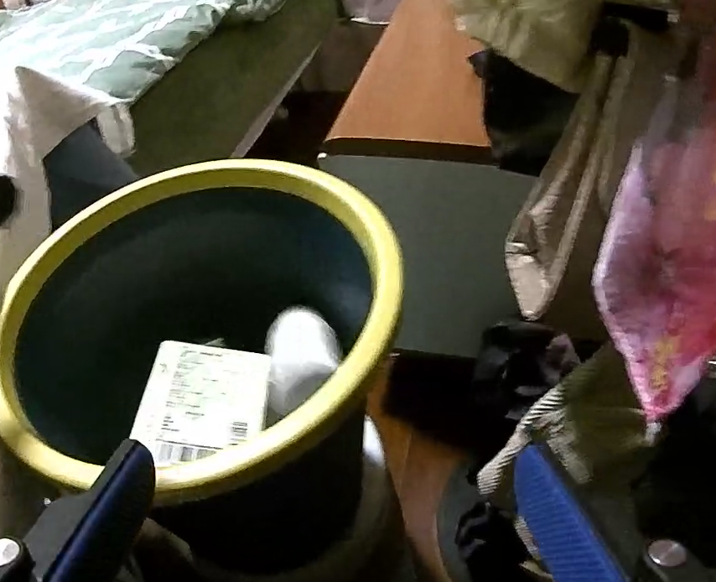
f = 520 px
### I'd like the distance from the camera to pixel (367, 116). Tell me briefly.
64.9 centimetres, roughly.

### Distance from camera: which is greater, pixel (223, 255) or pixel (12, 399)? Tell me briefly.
Pixel (223, 255) is deeper.

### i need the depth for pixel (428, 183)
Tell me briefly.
I'd estimate 60.7 centimetres.

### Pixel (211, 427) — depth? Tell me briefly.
About 28.3 centimetres.

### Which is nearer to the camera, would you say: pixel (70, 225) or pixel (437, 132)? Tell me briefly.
The nearer one is pixel (70, 225).

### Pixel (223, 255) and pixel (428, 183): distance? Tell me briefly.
It's about 32.0 centimetres.

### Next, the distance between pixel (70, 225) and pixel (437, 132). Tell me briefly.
About 44.0 centimetres apart.

